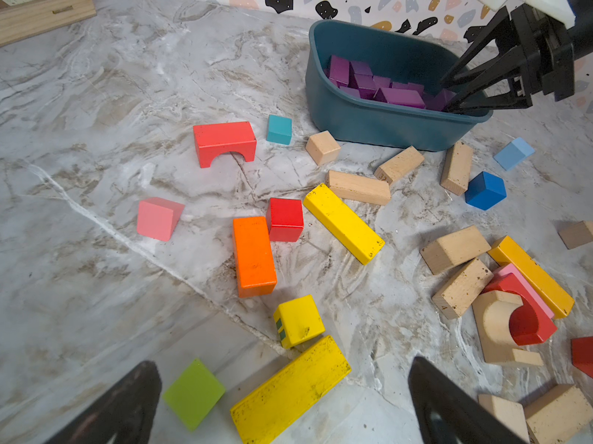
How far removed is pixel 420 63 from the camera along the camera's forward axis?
1.341 feet

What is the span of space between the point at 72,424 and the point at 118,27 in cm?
42.2

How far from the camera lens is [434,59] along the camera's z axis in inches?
15.75

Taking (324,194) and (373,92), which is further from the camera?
(373,92)

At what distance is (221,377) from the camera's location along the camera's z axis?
0.578 ft

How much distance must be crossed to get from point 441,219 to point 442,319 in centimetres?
11.5

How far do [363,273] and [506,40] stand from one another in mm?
288

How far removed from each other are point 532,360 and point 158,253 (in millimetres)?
333

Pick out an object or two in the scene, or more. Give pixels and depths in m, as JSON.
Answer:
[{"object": "bin", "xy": [376, 120], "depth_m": 0.302}, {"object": "yellow bar", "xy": [291, 388], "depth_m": 0.172}, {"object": "green block", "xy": [195, 392], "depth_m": 0.160}]

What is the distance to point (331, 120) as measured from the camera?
30.1 centimetres

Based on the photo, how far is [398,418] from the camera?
0.641 feet

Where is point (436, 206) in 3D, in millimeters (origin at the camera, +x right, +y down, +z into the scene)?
(171, -17, 318)

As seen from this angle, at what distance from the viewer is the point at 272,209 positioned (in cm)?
22.2

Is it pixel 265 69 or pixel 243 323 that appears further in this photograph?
pixel 265 69

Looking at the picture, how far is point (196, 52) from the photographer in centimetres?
33.7

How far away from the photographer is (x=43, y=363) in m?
0.153

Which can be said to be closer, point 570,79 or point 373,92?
point 570,79

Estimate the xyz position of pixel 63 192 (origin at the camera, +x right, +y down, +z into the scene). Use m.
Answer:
(-0.200, -0.024, 0.205)
